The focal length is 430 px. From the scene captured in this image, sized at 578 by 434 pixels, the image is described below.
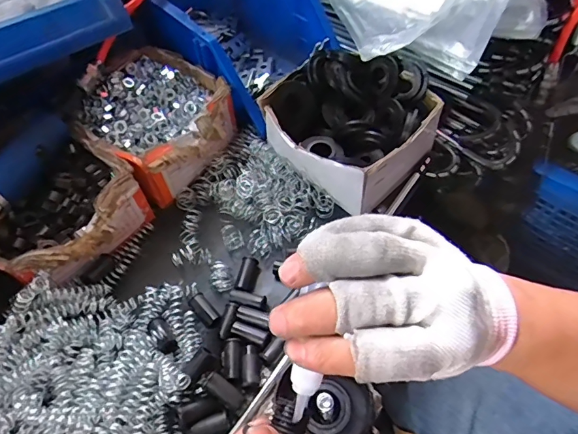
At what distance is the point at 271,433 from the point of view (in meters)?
0.205

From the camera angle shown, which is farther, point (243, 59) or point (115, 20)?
point (243, 59)

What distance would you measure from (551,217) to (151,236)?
558mm

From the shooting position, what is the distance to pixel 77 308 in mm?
363

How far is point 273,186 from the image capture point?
0.444 metres

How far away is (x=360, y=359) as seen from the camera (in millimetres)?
182

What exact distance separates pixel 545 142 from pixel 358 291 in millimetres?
461

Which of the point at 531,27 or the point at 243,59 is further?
the point at 243,59

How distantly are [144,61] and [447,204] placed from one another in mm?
462

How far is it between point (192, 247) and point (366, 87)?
24.8 cm

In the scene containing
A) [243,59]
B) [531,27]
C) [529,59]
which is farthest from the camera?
[243,59]

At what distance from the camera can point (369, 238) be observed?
0.194 metres

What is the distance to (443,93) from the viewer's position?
500 mm

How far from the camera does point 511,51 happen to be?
444mm

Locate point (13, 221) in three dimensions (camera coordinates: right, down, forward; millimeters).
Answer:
(-265, 4, 413)

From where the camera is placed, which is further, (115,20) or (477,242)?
(477,242)

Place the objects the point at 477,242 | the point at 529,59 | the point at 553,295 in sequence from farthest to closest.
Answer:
the point at 477,242, the point at 529,59, the point at 553,295

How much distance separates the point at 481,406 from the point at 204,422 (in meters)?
0.297

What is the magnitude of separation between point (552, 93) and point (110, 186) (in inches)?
19.12

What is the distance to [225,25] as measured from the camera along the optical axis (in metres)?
0.585

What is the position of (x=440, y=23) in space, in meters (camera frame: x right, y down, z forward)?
(0.152, -0.195, 0.437)

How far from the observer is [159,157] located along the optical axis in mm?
413

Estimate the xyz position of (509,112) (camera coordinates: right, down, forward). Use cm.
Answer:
(23.3, -11.1, 46.1)
